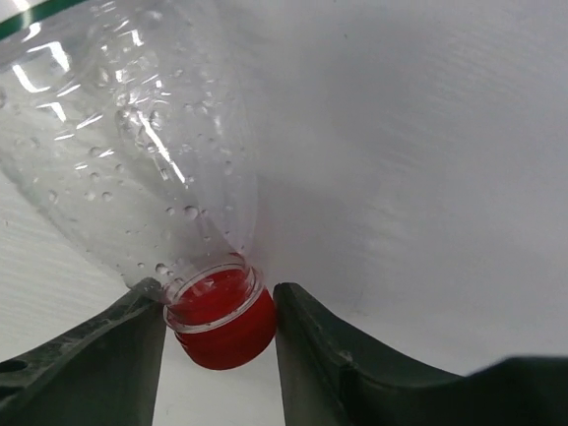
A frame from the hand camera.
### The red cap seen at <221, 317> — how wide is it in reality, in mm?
29

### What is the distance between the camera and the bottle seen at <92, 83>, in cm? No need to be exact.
11

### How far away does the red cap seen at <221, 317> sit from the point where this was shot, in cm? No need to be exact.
12

